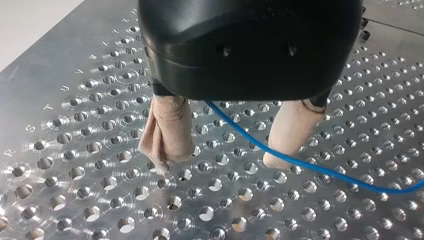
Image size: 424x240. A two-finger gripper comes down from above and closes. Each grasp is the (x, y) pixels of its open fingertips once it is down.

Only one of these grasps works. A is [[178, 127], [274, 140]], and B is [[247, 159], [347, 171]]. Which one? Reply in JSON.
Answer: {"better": "A", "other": "blocked"}

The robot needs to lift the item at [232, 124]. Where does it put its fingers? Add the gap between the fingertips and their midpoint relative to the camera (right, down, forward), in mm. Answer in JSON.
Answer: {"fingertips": [[190, 117], [280, 172]], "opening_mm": 69, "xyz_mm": [12, 9, 197]}

